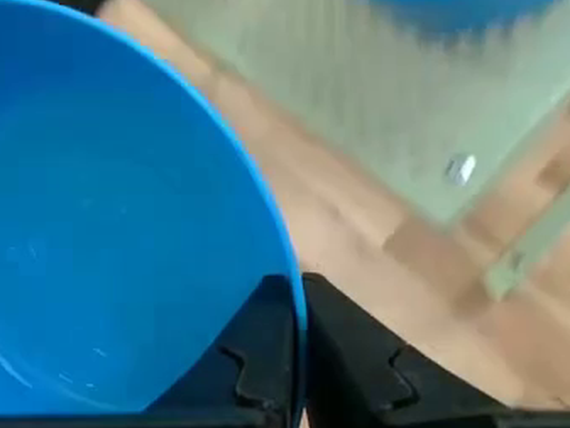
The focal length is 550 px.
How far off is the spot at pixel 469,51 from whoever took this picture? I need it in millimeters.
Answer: 232
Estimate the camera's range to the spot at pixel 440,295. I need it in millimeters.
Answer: 343
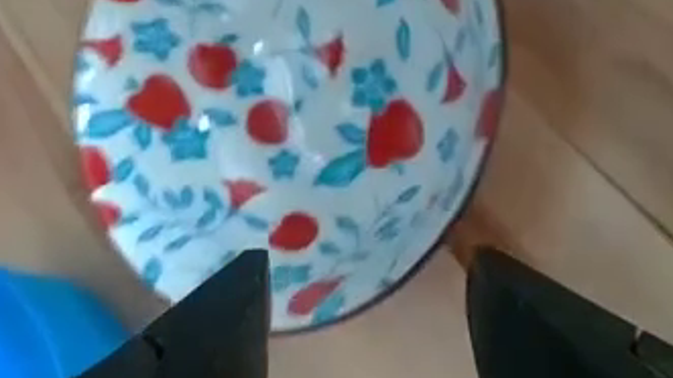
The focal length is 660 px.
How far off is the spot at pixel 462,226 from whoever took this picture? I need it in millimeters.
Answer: 189
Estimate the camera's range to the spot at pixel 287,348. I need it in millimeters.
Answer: 211
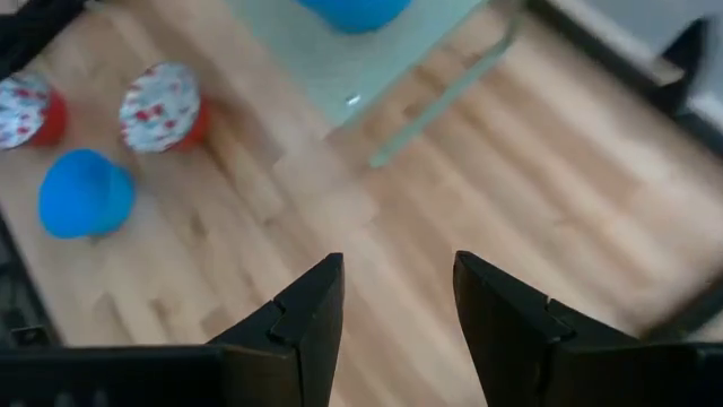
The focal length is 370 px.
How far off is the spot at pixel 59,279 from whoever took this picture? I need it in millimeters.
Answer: 513
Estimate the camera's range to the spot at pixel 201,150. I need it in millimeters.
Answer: 495
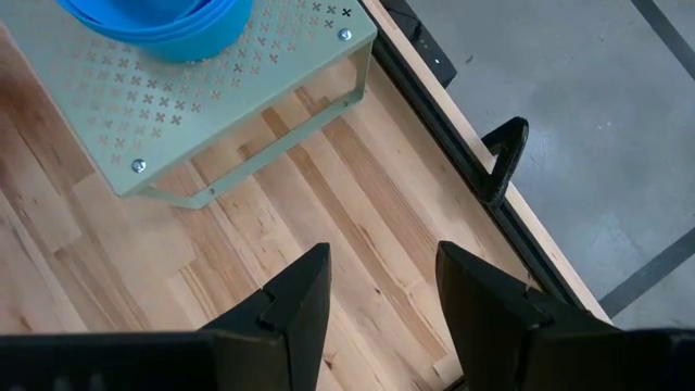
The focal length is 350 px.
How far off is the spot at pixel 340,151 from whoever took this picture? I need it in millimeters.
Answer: 385
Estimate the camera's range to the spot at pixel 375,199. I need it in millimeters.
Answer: 381
